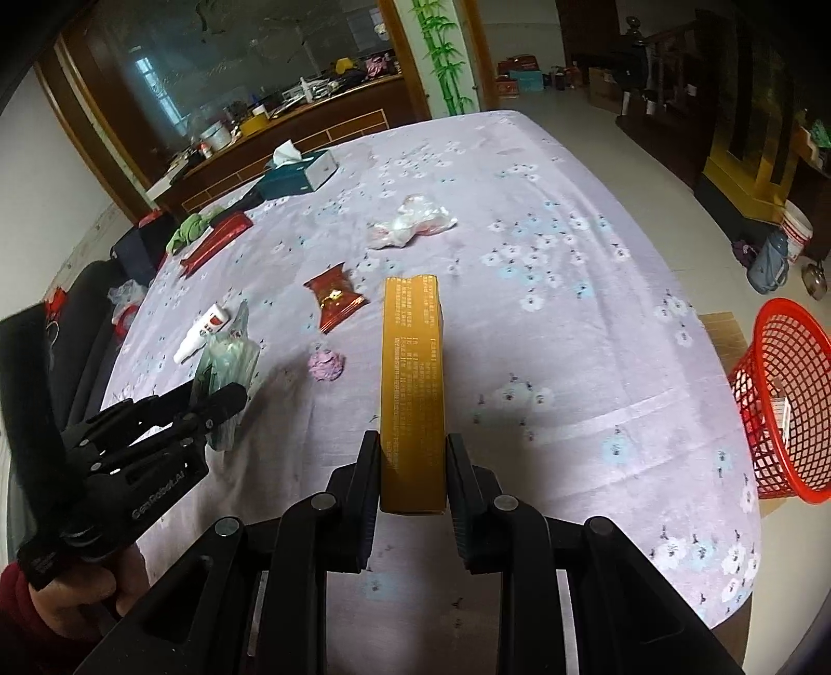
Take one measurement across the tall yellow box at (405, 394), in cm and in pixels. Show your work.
True size: about 2.4 cm
Edge pixels: (381, 394), (443, 394)
Size in the image = 443 - 381 = 62 px
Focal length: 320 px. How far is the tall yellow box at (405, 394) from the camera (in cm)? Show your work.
Distance from the camera = focal length * true size / size in the image = 320 * 2.4 / 62 = 12.4 cm
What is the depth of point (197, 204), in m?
1.071
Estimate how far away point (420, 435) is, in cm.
11.5
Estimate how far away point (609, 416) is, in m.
0.192
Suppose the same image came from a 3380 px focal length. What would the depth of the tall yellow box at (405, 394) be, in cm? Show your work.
Distance from the camera = focal length * true size / size in the image = 3380 * 2.4 / 62 = 130.8 cm
